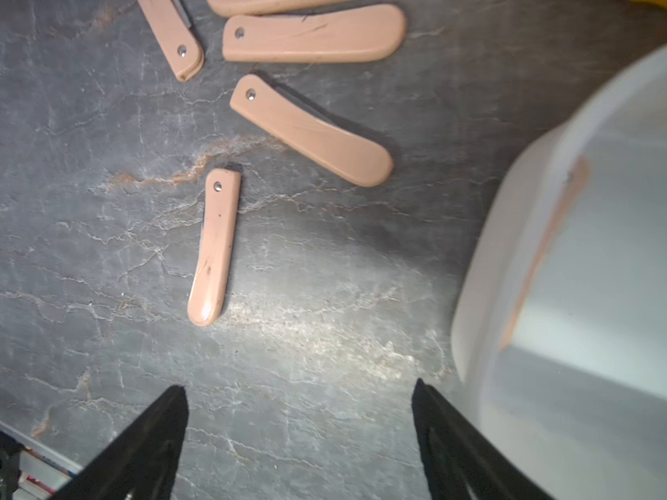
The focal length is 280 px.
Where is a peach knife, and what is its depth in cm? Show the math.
Position in the image: (354, 35)
Opposite edges: (223, 44), (406, 30)
Apparent size = sqrt((406 - 223)^2 + (44 - 30)^2) = 184 px
Physical size: about 9.9 cm
Distance from the camera = focal length * physical size / apparent size = 280 * 9.9 / 184 = 15.1 cm
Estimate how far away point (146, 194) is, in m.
0.194
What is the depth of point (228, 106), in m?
0.173
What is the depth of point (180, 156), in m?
0.185
